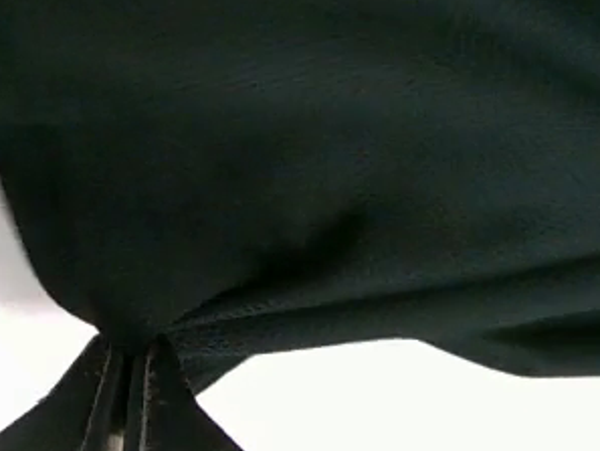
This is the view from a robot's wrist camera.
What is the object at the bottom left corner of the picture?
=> It is the dark gripper of the robot or hand-held tool, with its jaws closed together.
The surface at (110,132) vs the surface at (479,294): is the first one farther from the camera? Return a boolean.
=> False
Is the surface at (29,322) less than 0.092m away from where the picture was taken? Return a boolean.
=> False
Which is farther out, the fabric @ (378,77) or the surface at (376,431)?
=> The surface at (376,431)
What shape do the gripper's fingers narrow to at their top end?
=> A blunt point
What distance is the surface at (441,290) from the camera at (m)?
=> ~0.209m
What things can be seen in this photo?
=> A dark piece of fabric, a black gripper pinching it, and a bright white background.
